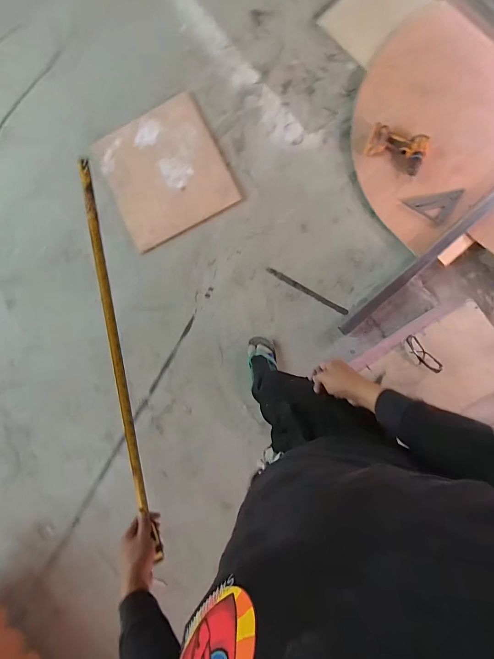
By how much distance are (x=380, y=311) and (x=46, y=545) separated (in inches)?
69.10

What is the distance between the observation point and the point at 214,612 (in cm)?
25.9

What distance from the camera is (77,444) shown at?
139.5 centimetres

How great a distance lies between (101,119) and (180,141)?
49.1 centimetres

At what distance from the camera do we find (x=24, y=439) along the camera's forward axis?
1419mm

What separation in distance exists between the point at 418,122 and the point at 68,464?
2078 millimetres

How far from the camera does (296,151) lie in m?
1.34

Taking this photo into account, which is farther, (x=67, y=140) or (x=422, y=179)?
(x=67, y=140)

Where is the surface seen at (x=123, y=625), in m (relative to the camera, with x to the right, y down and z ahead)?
(-0.186, 0.446, 0.487)

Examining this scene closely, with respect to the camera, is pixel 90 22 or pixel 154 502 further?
pixel 90 22

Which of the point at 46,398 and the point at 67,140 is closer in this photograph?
the point at 46,398

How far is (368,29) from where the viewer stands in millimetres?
1249

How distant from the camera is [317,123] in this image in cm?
134.0

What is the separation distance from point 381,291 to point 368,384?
2.746 ft

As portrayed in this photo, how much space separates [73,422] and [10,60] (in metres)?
1.62

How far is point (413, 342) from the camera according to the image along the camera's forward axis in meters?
1.05

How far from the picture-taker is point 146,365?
1387 millimetres

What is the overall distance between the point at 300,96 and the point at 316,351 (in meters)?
1.05

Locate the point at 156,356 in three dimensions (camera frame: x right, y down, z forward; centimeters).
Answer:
(-38.9, 11.5, 139.0)

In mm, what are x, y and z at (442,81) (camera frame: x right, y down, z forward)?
(763, -967, 1260)

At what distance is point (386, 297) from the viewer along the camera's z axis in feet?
4.29
